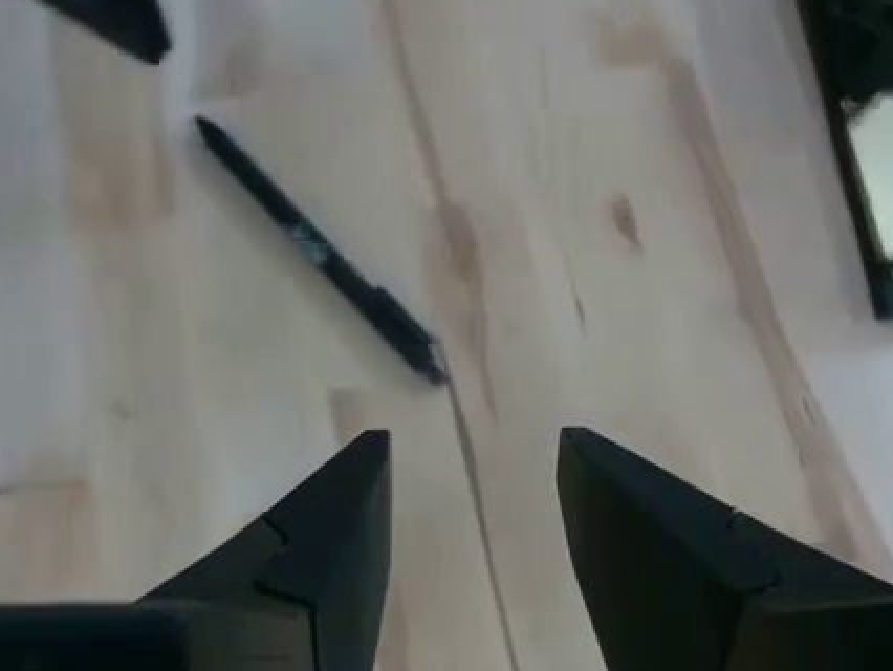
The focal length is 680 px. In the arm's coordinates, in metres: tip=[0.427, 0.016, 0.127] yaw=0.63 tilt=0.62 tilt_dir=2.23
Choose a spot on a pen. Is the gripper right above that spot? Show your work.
Pen: at (317, 248)
Spot straight below the gripper: (461, 500)
Gap right in the picture ≈ -0.053 m
Gap up in the picture ≈ 0.093 m
Picture right, in the arm's axes = (cos(yaw), sin(yaw)) = (cos(0.63), sin(0.63)) = (0.808, 0.589)
Picture up, in the arm's axes = (-sin(yaw), cos(yaw)) = (-0.589, 0.808)
Move = gap right × picture right + gap up × picture up = -0.053 × (0.808, 0.589) + 0.093 × (-0.589, 0.808) = (-0.098, 0.044) m
New position = tip + move = (0.427, 0.016) + (-0.098, 0.044) = (0.329, 0.060) m
Distance to move = √((-0.098)² + 0.044²) = 0.107 m
Lined up (within 0.02 m)? 0.107 ≥ 0.02, so no
